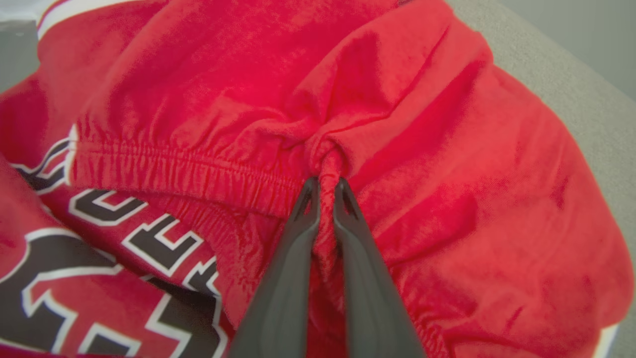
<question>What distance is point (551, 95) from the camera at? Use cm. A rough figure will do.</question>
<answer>Roughly 16 cm.</answer>
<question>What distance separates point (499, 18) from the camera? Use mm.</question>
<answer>Approximately 171 mm.</answer>
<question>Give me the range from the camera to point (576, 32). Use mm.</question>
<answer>About 191 mm.</answer>
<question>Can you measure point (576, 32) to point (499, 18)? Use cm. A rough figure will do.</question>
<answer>It comes to 9 cm.</answer>
